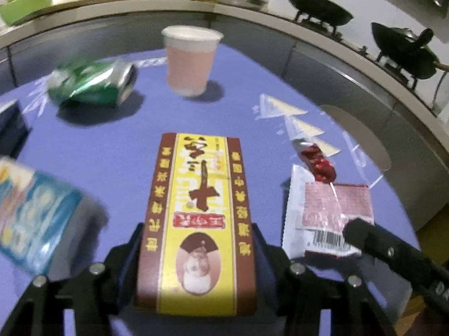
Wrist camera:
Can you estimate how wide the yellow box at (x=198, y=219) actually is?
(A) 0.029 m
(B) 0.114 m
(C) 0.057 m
(C) 0.057 m
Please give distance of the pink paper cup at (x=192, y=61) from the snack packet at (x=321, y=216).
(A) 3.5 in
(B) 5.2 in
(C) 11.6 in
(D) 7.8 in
(D) 7.8 in
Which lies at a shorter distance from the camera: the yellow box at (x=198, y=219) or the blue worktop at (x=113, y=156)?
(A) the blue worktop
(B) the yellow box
(B) the yellow box
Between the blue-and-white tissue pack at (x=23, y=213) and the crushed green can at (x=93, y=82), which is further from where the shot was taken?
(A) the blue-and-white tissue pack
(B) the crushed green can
(B) the crushed green can
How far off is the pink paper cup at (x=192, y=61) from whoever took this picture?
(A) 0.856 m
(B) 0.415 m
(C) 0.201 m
(C) 0.201 m
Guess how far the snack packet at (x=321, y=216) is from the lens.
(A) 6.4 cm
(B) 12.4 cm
(B) 12.4 cm
